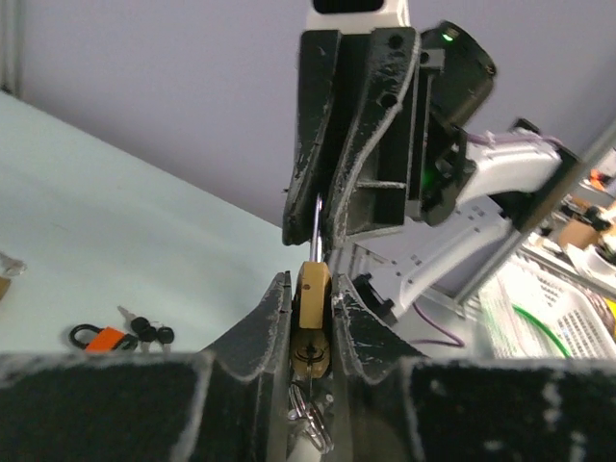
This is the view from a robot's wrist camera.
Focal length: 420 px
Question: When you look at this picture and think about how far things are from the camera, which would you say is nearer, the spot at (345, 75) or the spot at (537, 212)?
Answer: spot at (345, 75)

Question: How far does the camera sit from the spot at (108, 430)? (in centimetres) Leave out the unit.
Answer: 3.2

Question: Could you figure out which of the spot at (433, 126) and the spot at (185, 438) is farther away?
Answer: spot at (433, 126)

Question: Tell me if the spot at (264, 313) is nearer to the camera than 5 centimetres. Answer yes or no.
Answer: no

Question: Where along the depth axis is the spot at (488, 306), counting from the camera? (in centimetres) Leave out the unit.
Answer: 85.6

